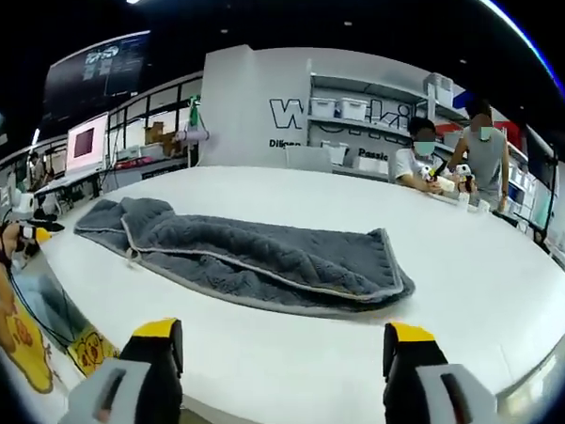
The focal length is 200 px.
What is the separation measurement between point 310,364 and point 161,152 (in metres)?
3.163

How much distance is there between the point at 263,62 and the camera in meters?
2.347

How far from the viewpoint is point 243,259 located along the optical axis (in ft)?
0.750

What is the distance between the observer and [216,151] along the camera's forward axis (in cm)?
285.2

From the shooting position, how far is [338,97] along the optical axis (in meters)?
2.345

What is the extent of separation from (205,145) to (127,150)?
1.284 meters

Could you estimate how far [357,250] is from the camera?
0.891 ft

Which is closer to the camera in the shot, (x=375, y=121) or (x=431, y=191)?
(x=431, y=191)

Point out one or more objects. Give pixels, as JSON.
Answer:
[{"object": "monitor", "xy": [84, 143]}]

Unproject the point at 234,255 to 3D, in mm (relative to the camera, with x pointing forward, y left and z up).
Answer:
(234, 59, -53)

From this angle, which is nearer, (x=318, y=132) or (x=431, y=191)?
(x=431, y=191)

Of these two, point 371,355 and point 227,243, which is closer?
point 371,355

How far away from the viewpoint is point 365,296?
0.165 metres

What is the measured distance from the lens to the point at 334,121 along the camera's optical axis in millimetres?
1961

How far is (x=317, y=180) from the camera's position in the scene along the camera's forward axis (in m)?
0.897

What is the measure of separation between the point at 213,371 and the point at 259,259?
136 millimetres

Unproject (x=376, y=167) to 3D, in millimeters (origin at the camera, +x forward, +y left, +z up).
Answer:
(2082, -1084, 532)

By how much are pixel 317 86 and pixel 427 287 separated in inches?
111.65
